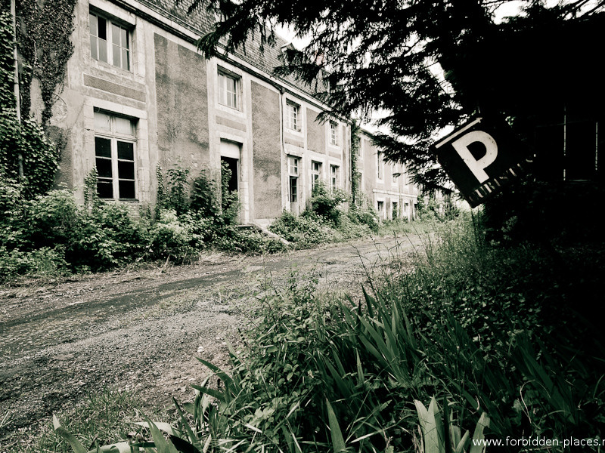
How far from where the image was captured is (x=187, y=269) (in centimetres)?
712

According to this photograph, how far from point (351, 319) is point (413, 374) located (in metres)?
0.48

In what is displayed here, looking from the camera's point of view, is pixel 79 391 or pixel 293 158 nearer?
pixel 79 391

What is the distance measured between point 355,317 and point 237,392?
0.87m

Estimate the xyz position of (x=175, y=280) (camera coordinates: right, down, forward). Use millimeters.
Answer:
(-2297, 973, 5849)

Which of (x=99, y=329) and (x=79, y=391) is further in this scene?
(x=99, y=329)

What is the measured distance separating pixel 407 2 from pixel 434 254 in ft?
10.5

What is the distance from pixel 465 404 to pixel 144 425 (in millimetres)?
1554

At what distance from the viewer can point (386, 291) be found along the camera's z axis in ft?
8.86

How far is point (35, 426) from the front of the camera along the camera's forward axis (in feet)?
6.00

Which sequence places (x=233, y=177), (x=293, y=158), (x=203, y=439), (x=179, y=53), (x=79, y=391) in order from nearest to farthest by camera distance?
(x=203, y=439) → (x=79, y=391) → (x=179, y=53) → (x=233, y=177) → (x=293, y=158)

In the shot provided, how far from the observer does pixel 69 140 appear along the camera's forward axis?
23.4 feet

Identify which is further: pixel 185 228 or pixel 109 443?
pixel 185 228

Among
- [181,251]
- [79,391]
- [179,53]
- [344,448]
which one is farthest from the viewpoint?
[179,53]

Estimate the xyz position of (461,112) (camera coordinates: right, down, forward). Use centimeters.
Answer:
(107, -77, 221)

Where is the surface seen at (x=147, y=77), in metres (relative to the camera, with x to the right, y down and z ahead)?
(-4.16, -4.00, 8.69)

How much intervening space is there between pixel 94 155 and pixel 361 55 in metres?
7.41

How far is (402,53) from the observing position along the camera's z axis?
7.74ft

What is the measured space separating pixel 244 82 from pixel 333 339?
1166 cm

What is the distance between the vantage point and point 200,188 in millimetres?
9652

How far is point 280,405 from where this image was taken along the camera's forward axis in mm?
1471

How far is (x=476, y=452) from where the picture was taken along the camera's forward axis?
1223mm

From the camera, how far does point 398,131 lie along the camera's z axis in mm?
2422
